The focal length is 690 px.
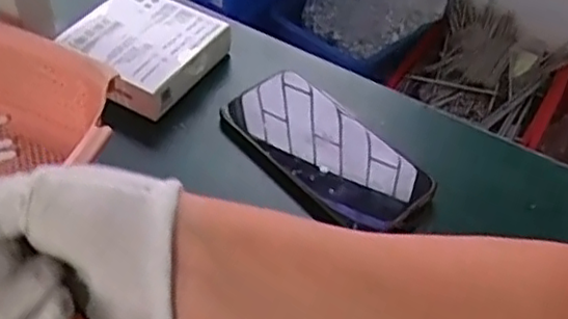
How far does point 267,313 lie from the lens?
0.301 metres

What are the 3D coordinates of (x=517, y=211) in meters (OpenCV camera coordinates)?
(0.166, 0.037, 0.486)

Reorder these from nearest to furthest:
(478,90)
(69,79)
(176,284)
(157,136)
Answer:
(176,284)
(69,79)
(157,136)
(478,90)

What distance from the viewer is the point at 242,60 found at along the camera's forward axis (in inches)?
22.70

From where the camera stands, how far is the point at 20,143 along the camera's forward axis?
1.620 feet

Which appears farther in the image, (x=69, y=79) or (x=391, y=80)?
(x=391, y=80)

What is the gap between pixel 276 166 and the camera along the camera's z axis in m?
0.489

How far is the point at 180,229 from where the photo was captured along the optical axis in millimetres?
291

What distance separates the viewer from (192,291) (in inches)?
11.53

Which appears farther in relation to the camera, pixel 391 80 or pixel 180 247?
pixel 391 80

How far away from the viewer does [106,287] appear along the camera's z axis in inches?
11.47

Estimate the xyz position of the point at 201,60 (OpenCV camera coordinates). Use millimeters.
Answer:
(-62, -75, 528)

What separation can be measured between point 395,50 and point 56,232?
1.187 metres

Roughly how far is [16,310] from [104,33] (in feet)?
0.970

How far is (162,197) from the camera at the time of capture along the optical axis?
0.292 metres

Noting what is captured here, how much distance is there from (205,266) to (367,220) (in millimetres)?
194

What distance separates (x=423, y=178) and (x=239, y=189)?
0.429 feet

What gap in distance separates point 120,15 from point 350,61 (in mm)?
896

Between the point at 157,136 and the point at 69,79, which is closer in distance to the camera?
the point at 69,79

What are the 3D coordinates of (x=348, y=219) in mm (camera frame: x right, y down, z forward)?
(44, 41, 467)

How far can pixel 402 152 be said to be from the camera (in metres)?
0.497

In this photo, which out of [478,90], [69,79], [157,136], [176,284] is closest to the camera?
[176,284]
